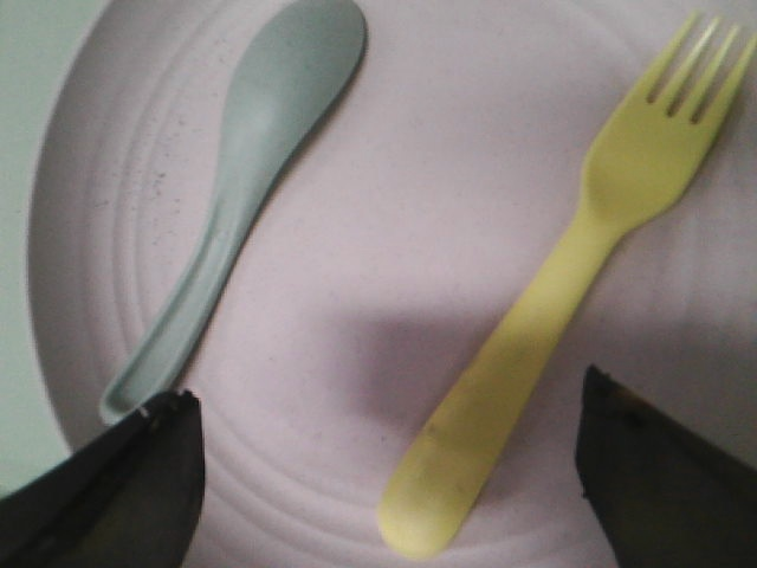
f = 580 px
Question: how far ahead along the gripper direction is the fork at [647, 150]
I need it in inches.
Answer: 2.2 inches

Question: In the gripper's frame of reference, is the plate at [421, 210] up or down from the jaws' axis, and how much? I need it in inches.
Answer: 1.0 inches up

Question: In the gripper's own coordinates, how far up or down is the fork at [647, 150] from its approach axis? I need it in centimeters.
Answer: 4.7 centimeters up

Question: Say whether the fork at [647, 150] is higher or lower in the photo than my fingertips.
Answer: higher

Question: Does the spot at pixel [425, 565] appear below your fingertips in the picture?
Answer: yes

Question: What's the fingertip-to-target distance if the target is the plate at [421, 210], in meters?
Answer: 0.078 meters

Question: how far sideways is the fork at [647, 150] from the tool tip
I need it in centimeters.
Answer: 6.7 centimeters right

